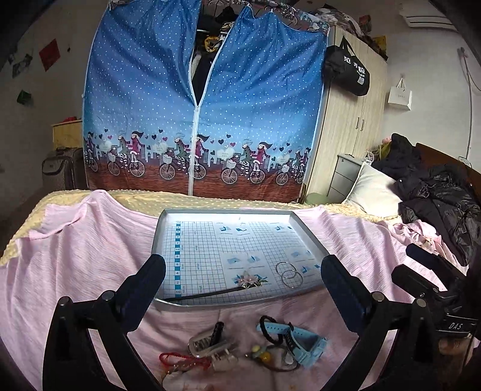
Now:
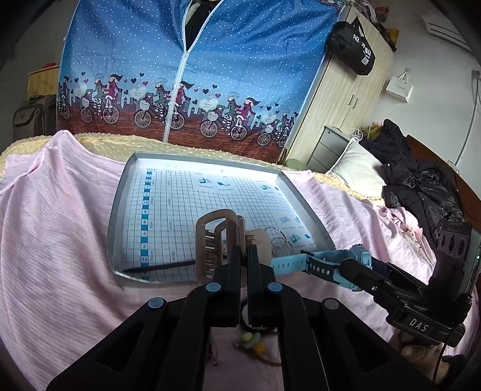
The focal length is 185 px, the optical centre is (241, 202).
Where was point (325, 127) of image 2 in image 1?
[338, 156]
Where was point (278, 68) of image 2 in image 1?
[283, 108]
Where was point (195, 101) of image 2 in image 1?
[213, 152]
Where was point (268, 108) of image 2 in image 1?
[281, 149]
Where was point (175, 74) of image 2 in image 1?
[191, 128]
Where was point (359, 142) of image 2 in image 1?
[371, 164]
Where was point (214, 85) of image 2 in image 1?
[227, 135]
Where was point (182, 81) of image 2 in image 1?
[198, 134]
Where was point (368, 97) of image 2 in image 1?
[373, 116]
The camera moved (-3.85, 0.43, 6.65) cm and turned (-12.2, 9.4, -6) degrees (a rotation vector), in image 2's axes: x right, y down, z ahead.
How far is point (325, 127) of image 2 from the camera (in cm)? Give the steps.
Match in image 1: (338, 156)
Lens distortion: too large to triangulate
Depth ≈ 118.2 cm
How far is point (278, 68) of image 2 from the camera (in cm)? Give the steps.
Match in image 1: (283, 108)
Lens distortion: too large to triangulate
Depth ≈ 78.1 cm
